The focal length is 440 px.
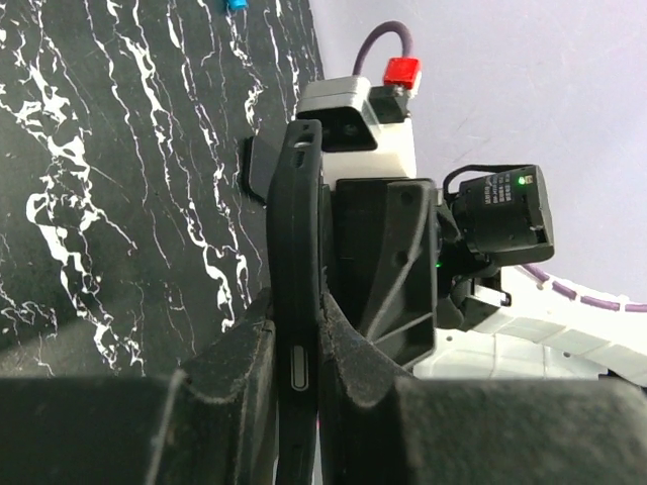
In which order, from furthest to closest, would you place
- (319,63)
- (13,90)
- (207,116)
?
(319,63)
(207,116)
(13,90)

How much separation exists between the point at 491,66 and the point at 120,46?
51.9cm

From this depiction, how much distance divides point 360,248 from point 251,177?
10.65 inches

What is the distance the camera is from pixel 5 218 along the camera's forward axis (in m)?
0.26

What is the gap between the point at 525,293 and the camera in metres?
0.38

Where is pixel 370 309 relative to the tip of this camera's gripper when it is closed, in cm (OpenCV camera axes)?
(3.3, 1.5, 7.3)

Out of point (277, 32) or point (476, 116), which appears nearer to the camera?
point (277, 32)

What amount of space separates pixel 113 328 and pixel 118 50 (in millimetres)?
228

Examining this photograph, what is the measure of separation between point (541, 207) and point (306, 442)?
0.24 metres

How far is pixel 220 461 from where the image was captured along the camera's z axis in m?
0.05

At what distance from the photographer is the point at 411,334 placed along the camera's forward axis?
25.1 cm

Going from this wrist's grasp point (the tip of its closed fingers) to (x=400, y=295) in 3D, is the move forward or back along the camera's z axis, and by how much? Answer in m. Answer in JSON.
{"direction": "forward", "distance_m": 0.092}

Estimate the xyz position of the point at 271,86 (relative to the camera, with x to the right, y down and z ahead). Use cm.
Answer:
(-6.8, -20.3, 56.7)

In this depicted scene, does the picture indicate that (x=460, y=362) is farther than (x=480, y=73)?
No

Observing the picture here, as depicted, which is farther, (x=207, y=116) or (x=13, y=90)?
(x=207, y=116)

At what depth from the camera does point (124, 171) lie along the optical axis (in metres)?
0.35

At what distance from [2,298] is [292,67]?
0.49 meters

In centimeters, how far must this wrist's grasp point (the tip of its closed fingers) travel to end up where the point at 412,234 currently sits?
10.4

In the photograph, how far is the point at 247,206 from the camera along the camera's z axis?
0.49 meters

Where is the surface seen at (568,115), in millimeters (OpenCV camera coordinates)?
(347, -180, 633)

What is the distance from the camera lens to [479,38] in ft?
2.13

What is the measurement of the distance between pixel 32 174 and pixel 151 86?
0.14 meters

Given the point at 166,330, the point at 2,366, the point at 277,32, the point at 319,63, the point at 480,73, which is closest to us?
the point at 2,366

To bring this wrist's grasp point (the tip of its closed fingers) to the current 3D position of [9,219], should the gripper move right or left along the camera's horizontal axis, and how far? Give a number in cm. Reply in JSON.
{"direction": "left", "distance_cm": 19.0}

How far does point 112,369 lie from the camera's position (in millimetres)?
322

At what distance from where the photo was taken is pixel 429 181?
24.0cm

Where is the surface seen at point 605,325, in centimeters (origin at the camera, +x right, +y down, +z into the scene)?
(24.4, 7.2, 38.7)
